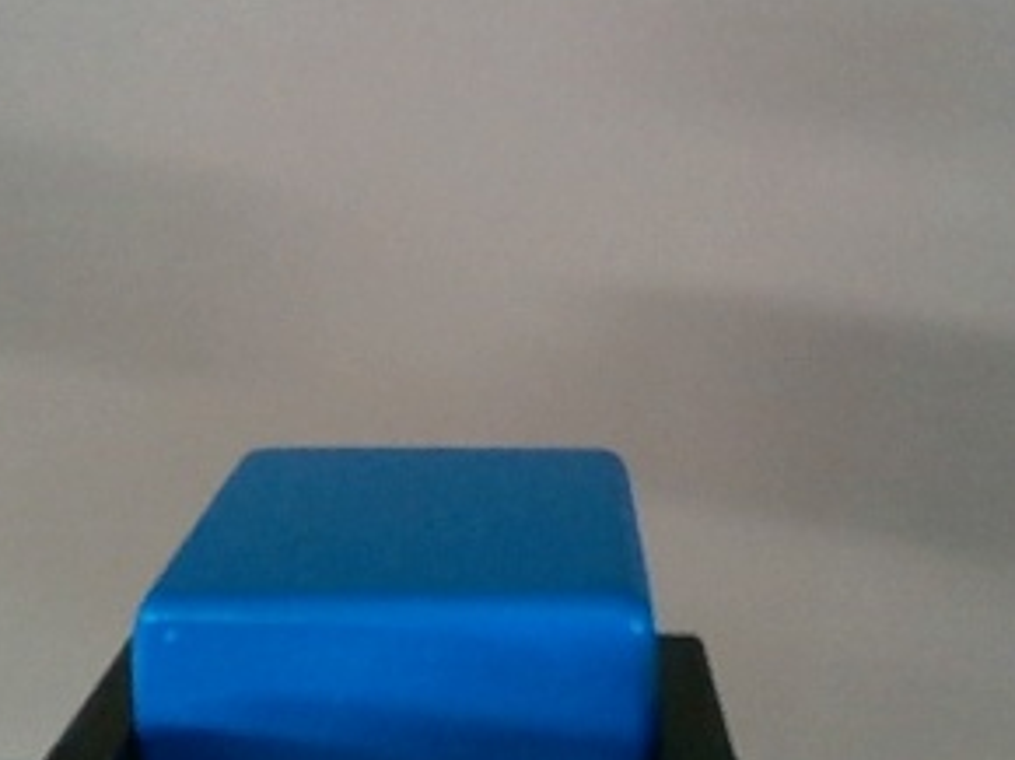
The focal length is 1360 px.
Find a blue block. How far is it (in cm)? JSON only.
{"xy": [390, 649], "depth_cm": 12.8}
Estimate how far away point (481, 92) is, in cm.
31.1
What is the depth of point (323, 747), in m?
0.13
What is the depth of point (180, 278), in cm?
33.6
